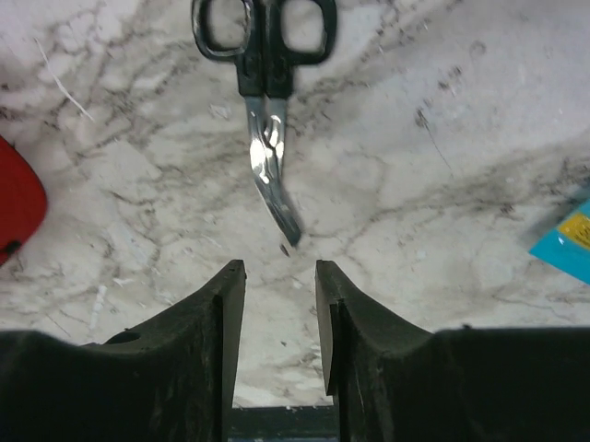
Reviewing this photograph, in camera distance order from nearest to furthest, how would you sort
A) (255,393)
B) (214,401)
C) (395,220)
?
(214,401) < (395,220) < (255,393)

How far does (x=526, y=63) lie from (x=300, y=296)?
0.182 meters

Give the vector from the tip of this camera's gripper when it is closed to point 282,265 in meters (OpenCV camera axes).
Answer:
(-0.002, 0.010, 0.089)

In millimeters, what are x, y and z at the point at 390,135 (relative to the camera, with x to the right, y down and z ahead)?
(46, -43, 180)

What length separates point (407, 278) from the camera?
23.1 centimetres

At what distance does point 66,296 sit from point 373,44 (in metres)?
0.286

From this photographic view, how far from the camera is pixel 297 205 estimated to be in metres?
0.210

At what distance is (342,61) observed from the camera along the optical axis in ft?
0.534

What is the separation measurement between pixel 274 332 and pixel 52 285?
177mm

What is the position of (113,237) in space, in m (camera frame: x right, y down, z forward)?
(-0.123, 0.010, 0.242)

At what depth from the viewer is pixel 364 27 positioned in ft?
0.505

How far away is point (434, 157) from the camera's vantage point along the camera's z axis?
7.21 inches

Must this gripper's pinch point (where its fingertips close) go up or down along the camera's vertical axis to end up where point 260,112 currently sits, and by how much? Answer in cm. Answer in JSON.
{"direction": "up", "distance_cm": 7.2}

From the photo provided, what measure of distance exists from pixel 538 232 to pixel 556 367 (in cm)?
20.2

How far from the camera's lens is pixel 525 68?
15.5 cm

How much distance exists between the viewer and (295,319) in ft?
0.876

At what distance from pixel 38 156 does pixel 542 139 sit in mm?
274

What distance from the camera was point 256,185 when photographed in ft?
0.667

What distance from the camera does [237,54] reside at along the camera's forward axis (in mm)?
165

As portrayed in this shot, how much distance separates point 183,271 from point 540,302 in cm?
23.6

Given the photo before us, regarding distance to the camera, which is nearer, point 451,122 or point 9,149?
point 451,122

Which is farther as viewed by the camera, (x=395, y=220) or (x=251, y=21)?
(x=395, y=220)

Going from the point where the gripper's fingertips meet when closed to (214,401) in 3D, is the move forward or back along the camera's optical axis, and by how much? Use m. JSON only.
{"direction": "back", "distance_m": 0.063}

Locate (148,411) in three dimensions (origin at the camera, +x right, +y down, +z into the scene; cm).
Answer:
(-2.3, 2.9, 5.6)

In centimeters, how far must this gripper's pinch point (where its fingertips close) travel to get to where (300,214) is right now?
6.9

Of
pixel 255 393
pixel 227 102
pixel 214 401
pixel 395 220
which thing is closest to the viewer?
pixel 214 401

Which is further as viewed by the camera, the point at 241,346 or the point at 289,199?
the point at 241,346
